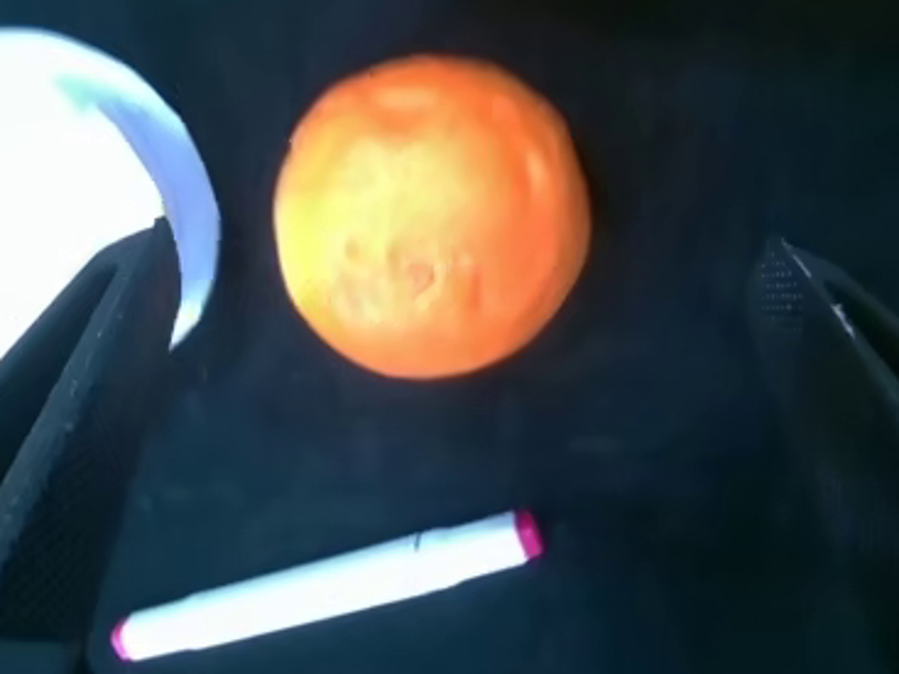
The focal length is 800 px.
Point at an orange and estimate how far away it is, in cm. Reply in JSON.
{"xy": [434, 194], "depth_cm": 15.2}
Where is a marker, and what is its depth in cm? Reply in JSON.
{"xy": [422, 562], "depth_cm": 24.9}
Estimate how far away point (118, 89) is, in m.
0.211
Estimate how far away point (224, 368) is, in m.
0.247
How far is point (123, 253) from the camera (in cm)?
11.0
